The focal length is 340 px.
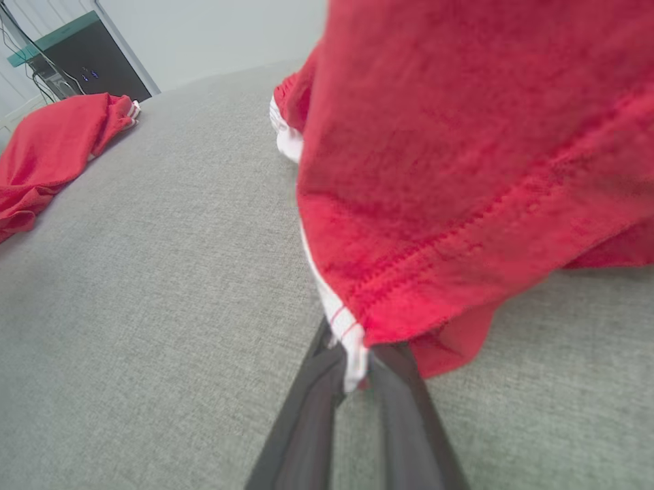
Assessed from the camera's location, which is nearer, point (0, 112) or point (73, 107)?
point (73, 107)

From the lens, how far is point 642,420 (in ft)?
0.224

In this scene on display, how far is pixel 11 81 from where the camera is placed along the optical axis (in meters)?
2.216

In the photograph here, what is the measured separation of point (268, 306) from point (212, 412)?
4.3 centimetres

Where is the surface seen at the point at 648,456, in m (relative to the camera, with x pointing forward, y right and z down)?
(0.064, 0.072, 0.047)

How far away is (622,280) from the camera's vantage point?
8.9cm

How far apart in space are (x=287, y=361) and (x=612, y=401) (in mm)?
95

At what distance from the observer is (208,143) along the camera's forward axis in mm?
271

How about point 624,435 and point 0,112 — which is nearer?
point 624,435

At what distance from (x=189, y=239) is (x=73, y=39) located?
2.112m

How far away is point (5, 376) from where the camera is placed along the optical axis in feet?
0.621

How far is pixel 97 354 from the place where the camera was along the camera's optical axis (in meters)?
0.165

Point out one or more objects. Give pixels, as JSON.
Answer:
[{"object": "garment", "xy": [495, 137]}]

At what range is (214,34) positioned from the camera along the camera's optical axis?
0.829 m

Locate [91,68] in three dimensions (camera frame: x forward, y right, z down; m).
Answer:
(1.779, -1.157, -0.869)

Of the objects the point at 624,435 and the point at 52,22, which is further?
the point at 52,22

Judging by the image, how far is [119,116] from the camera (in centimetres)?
38.2

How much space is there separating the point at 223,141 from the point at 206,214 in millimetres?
85
